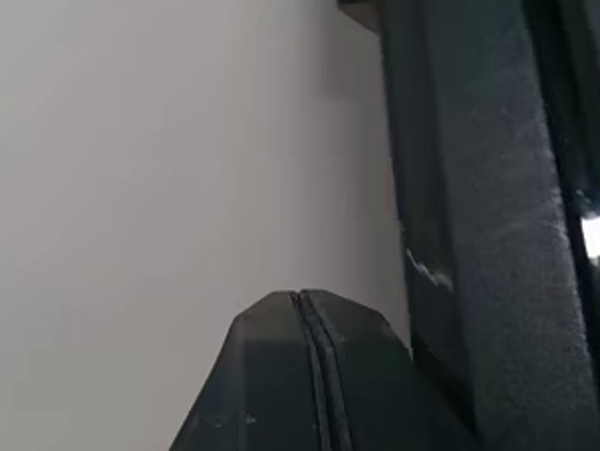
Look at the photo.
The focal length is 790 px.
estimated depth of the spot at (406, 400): 70 mm
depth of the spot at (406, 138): 96 mm
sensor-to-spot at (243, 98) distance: 127 mm
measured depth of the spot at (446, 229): 85 mm
